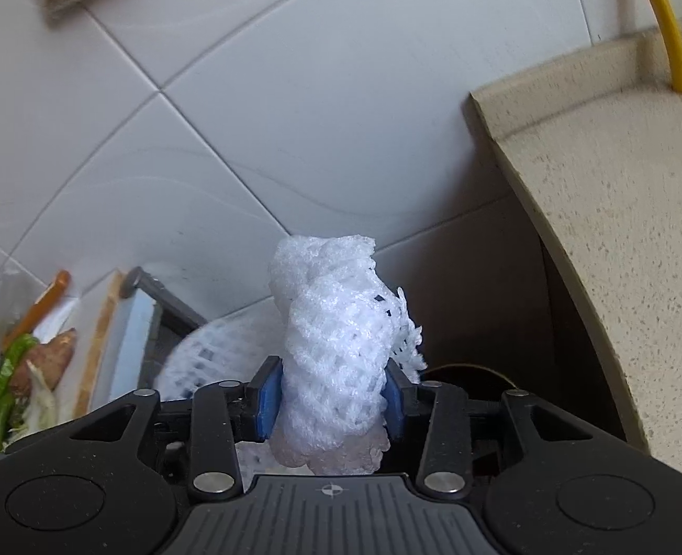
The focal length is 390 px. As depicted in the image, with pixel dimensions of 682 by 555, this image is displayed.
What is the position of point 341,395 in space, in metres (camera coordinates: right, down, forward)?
(0.000, 0.034, 0.109)

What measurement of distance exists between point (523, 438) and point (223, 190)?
31.3 cm

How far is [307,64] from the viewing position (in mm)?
247

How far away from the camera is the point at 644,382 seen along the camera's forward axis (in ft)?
0.440

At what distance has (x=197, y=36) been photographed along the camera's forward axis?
22.3 centimetres

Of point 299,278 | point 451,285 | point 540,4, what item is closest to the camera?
point 299,278

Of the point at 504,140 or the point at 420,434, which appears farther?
the point at 504,140

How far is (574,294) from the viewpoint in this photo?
0.632 ft

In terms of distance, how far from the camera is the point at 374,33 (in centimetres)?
23.2

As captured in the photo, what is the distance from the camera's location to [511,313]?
18.48 inches

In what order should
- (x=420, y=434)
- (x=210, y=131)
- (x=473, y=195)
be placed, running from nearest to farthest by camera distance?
(x=420, y=434)
(x=210, y=131)
(x=473, y=195)

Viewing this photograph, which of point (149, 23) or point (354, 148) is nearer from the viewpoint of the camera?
point (149, 23)

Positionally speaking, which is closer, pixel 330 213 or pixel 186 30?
pixel 186 30

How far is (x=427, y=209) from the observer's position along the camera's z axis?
35.0cm

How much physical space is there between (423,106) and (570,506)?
0.931ft

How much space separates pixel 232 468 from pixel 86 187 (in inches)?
13.78

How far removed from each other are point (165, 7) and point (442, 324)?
1.464 feet

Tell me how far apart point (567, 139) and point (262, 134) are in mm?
232

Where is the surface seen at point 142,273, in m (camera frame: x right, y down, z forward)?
(-0.206, -0.004, 0.371)

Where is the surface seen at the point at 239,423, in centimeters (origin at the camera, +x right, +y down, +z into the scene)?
(-2.5, 3.6, 8.9)

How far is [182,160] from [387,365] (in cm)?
26.3

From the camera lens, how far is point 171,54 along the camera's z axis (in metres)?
0.230

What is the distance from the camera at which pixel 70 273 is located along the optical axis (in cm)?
38.5
